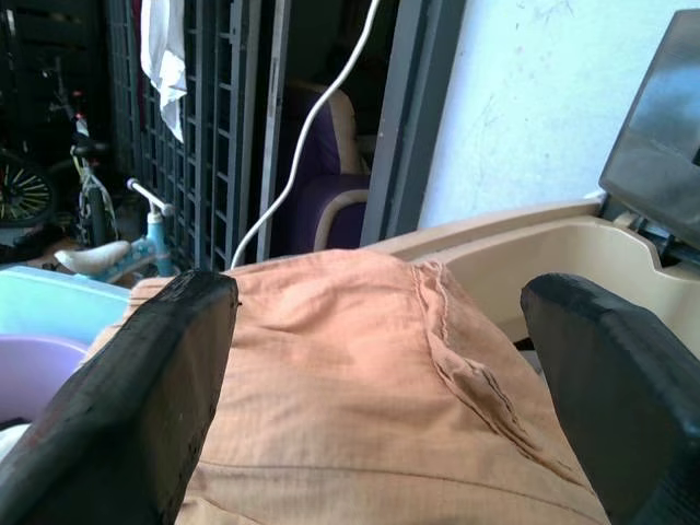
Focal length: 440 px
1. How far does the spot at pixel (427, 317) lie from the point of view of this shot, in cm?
I'd say 18.9 centimetres.
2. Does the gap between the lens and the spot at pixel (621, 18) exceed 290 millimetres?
Yes.
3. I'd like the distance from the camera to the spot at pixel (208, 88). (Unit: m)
Its depth is about 1.278 metres.
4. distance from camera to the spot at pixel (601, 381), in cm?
About 7.4 centimetres from the camera.
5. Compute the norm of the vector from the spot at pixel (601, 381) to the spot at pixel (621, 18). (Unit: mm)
roughly 599 millimetres
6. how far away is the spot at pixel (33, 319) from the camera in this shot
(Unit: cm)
Roughly 62.8 centimetres from the viewpoint.
